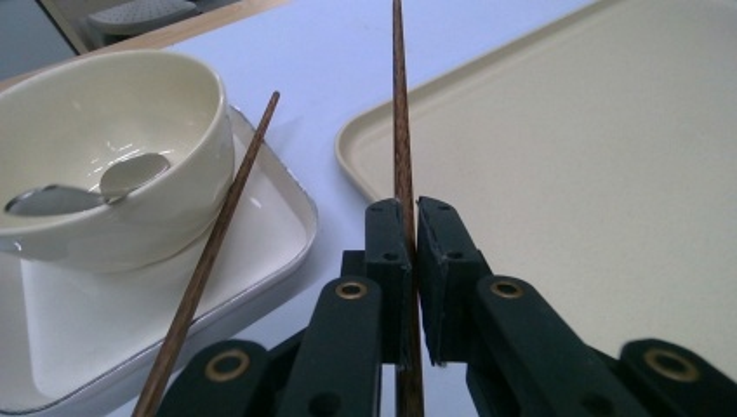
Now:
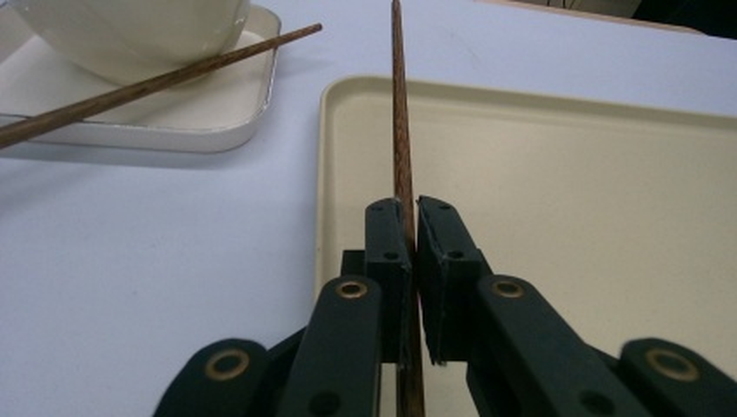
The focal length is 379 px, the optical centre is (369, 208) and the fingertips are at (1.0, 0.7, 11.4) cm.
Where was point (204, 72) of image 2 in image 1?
[235, 205]
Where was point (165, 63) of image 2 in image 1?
[203, 221]
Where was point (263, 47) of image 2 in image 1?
[256, 147]
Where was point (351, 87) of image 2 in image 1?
[357, 128]
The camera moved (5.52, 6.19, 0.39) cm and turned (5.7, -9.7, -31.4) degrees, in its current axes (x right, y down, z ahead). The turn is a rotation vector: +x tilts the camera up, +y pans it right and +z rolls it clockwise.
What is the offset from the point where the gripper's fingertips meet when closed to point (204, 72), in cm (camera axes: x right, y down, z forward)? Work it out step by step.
Match in image 1: (235, 205)
Lens distortion: small
Corrected for the turn = (235, 205) rotated by (-5.7, 9.7, 31.4) degrees = (311, 191)
Shift in y = 191 - 72 = 119 px
Pixels from centre = 191 - 208 = -17 px
Depth = (focal length · move down - pixels from centre · move ahead) / shift = (379 · 6.19 - (-17) · 0.39) / 119 = (2346.01 - (-6.63)) / 119 = 2352.64 / 119 = 19.8 cm
Right of the camera = (x - centre x) · depth / focal length = (204 - 369) · 19.8 / 379 = -8.6 cm
Down from the camera = (y - centre y) · depth / focal length = (72 - 208) · 19.8 / 379 = -7.1 cm
From the fingertips = (right, down, depth) - fingertips = (-8.6, -7.1, 19.8) - (1.0, 0.7, 11.4) = (-9.6, -7.8, 8.4) cm
Would the fingertips close on that exact spot? no
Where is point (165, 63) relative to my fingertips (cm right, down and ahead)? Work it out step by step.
Match in image 1: (203, 221)
Lens distortion: small
Corrected for the turn = (203, 221) rotated by (-5.7, 9.7, 31.4) degrees = (279, 188)
Shift in y = 188 - 63 = 125 px
Pixels from centre = 188 - 208 = -20 px
Depth = (focal length · move down - pixels from centre · move ahead) / shift = (379 · 6.19 - (-20) · 0.39) / 125 = (2346.01 - (-7.8)) / 125 = 2353.81 / 125 = 18.8 cm
Right of the camera = (x - centre x) · depth / focal length = (165 - 369) · 18.8 / 379 = -10.1 cm
Down from the camera = (y - centre y) · depth / focal length = (63 - 208) · 18.8 / 379 = -7.2 cm
From the fingertips = (right, down, depth) - fingertips = (-10.1, -7.2, 18.8) - (1.0, 0.7, 11.4) = (-11.1, -7.9, 7.4) cm
Would the fingertips close on that exact spot? no
